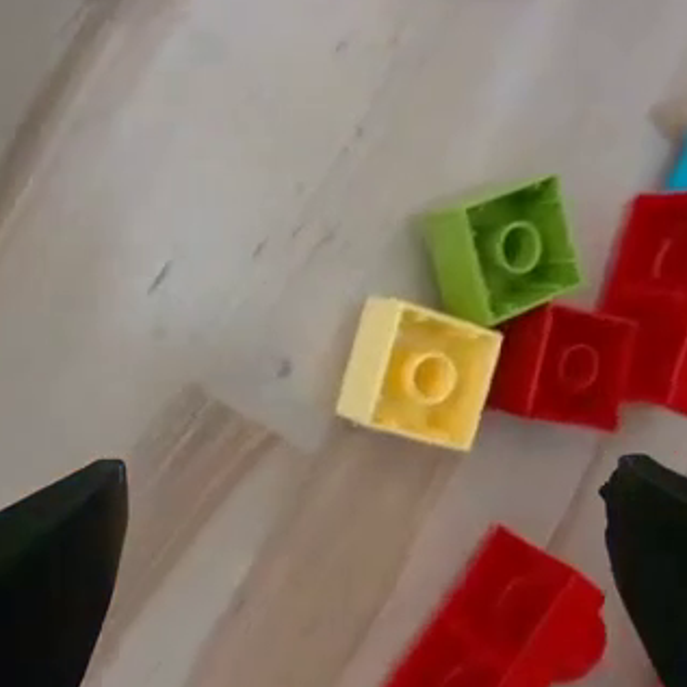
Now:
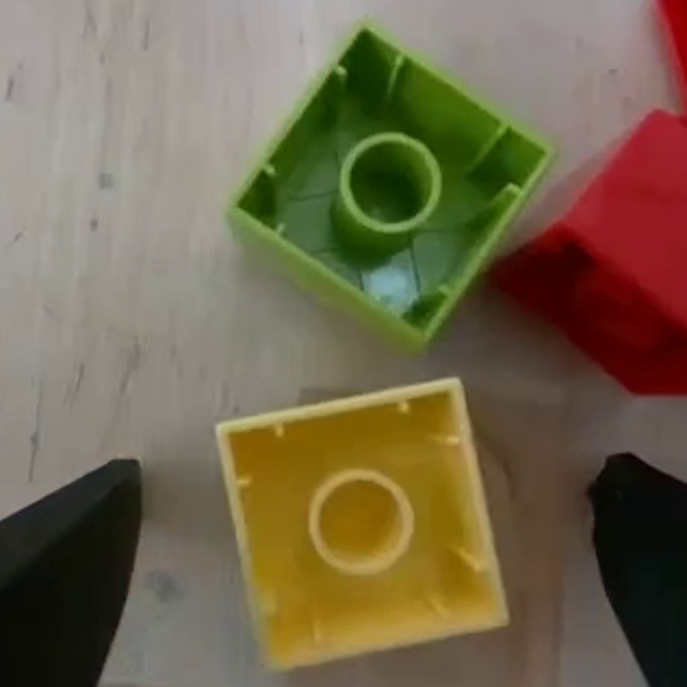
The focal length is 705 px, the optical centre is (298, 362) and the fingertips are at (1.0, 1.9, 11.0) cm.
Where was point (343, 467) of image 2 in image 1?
[438, 349]
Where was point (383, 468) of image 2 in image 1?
[452, 359]
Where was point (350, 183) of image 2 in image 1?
[503, 239]
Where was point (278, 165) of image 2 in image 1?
[475, 210]
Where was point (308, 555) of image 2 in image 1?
[400, 381]
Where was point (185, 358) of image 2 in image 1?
[354, 252]
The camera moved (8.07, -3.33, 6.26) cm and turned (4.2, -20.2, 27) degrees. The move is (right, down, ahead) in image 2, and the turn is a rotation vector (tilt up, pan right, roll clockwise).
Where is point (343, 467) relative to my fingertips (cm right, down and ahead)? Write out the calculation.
Same point in image 1: (438, 349)
Lens distortion: small
Without the rotation = (438, 349) rotated by (-4.2, 20.2, -27) degrees = (705, 267)
Parallax in x = 705 - 343 = 362 px
Pixels from centre = 705 - 298 = 407 px
Depth = (focal length * move right - pixels from centre * move ahead) / parallax = (705 * 8.07 - 407 * 6.26) / 362 = (5689.35 - 2547.82) / 362 = 3141.53 / 362 = 8.7 cm
Right of the camera = (x - centre x) * depth / focal length = (343 - 298) * 8.7 / 705 = 0.6 cm
Down from the camera = (y - centre y) * depth / focal length = (467 - 362) * 8.7 / 705 = 1.3 cm
Offset = (right, down, depth) - fingertips = (0.6, 1.3, 8.7) - (1.0, 1.9, 11.0) = (-0.4, -0.6, -2.3) cm
Between the fingers? maybe
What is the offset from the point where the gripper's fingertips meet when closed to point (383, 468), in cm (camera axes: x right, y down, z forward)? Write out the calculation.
Same point in image 1: (452, 359)
Lens distortion: small
Without the rotation = (452, 359) rotated by (-4.2, 20.2, -27) degrees = (727, 269)
Parallax in x = 727 - 383 = 344 px
Pixels from centre = 727 - 298 = 429 px
Depth = (focal length * move right - pixels from centre * move ahead) / parallax = (705 * 8.07 - 429 * 6.26) / 344 = (5689.35 - 2685.54) / 344 = 3003.81 / 344 = 8.7 cm
Right of the camera = (x - centre x) * depth / focal length = (383 - 298) * 8.7 / 705 = 1.0 cm
Down from the camera = (y - centre y) * depth / focal length = (468 - 362) * 8.7 / 705 = 1.3 cm
Offset = (right, down, depth) - fingertips = (1.0, 1.3, 8.7) - (1.0, 1.9, 11.0) = (0.0, -0.6, -2.3) cm
Between the fingers? maybe
